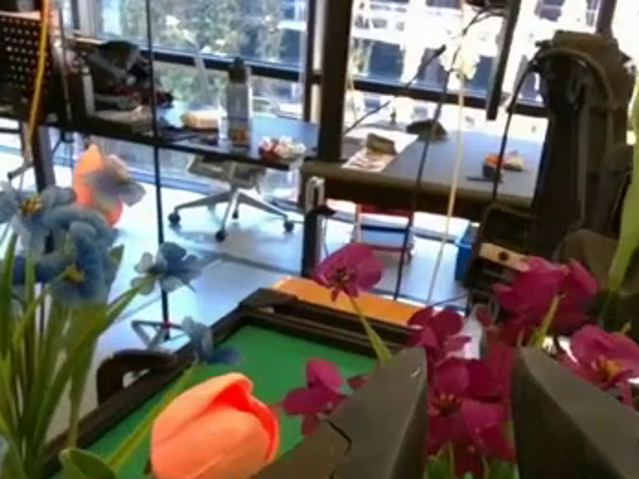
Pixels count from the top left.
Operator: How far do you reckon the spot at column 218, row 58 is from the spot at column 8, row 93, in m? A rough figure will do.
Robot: 1.60 metres
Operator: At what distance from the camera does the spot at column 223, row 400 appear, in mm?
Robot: 191 millimetres
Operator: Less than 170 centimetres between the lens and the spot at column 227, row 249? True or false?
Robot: false
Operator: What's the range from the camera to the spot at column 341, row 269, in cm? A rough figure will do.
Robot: 26 centimetres
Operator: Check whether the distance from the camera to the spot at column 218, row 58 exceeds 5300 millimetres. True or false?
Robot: false
